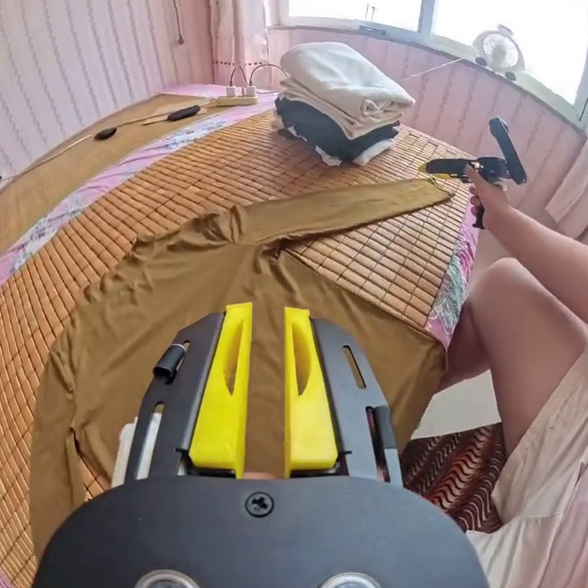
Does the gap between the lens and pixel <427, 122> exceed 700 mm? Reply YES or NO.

YES

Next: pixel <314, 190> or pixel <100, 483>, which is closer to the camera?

Pixel <100, 483> is nearer.

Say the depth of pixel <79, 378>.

Roughly 321 mm.

